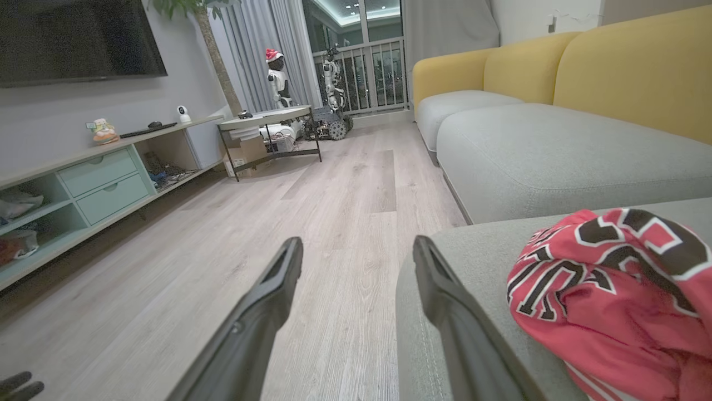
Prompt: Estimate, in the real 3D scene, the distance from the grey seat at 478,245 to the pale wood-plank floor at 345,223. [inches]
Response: About 36.9 inches, straight-line.

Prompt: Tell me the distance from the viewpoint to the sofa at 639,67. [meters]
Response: The sofa at 639,67 sits about 0.901 meters away.

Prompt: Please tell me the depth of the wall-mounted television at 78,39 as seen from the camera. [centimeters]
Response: The depth is 158.9 centimeters.

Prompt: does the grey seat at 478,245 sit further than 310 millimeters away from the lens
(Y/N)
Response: Y

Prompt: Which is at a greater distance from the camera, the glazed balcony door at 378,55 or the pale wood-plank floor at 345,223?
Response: The glazed balcony door is the farther one.

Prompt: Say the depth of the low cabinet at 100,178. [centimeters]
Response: Looks like 141.8 centimeters.

